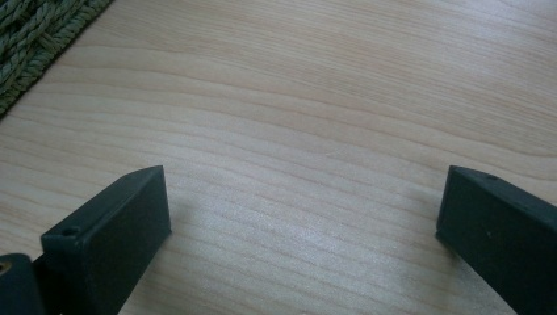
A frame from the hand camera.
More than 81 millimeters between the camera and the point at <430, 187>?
Yes.
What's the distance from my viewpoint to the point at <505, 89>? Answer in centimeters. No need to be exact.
12 centimeters.
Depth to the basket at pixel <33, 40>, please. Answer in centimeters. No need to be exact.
12 centimeters.
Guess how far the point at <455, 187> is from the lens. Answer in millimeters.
79 millimeters.
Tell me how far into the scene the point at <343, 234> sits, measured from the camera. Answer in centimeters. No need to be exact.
10 centimeters.
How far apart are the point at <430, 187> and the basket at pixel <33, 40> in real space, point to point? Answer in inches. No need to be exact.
7 inches.
